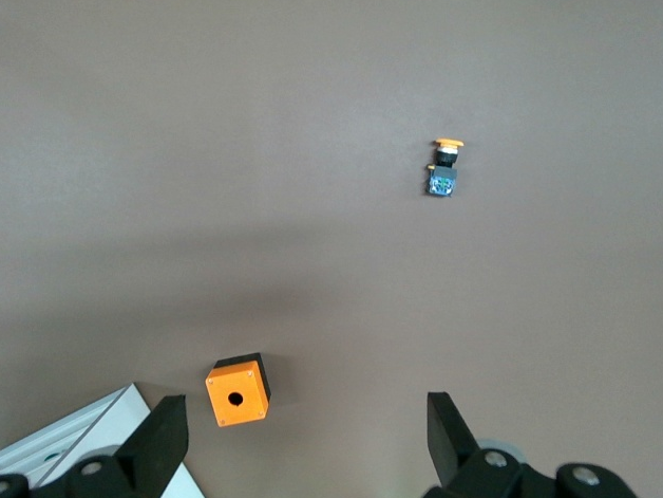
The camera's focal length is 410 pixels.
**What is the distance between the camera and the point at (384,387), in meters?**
0.654 meters

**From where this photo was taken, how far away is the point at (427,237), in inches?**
24.1 inches

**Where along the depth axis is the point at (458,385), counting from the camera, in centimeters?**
65.3 centimeters

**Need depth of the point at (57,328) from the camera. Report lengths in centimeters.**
63.8 centimeters

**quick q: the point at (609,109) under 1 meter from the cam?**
Yep

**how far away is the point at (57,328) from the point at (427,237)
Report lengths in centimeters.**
59.2 centimeters

